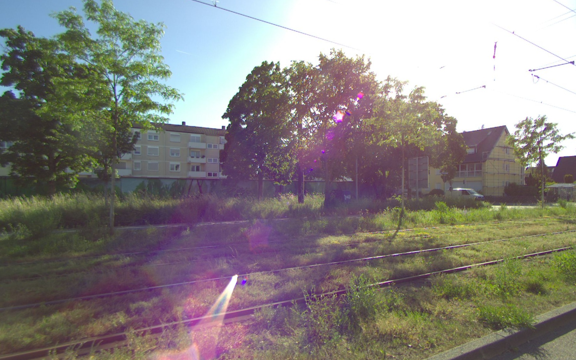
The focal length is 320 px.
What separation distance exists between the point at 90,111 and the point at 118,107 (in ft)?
5.57

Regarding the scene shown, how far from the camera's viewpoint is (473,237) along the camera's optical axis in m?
9.27

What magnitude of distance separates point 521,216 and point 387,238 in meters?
12.4

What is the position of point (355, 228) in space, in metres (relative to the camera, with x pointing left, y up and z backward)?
(-2.44, -1.65, -11.34)

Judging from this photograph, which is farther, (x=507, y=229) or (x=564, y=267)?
(x=507, y=229)

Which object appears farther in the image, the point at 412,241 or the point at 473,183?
the point at 473,183

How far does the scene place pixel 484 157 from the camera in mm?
46972

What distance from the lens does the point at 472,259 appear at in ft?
21.0

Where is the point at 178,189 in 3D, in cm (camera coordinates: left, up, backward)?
(929, -82, -2750)

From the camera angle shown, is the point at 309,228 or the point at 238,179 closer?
the point at 309,228

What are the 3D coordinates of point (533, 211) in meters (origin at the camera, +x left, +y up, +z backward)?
(-13.92, -1.74, -17.64)

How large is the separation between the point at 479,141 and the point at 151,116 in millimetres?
54975

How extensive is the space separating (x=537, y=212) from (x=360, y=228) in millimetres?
13396

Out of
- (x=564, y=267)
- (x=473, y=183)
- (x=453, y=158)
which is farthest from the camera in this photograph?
(x=473, y=183)

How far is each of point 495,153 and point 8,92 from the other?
5873 centimetres

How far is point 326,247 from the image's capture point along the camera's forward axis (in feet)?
25.4

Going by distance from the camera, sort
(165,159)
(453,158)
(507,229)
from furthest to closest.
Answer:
(165,159)
(453,158)
(507,229)

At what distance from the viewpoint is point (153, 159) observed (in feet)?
207

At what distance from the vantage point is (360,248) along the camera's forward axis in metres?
7.63

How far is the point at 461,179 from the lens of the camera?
172 ft

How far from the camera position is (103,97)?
810cm

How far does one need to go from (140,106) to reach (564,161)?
93.6 metres

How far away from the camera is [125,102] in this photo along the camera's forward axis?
8278 millimetres
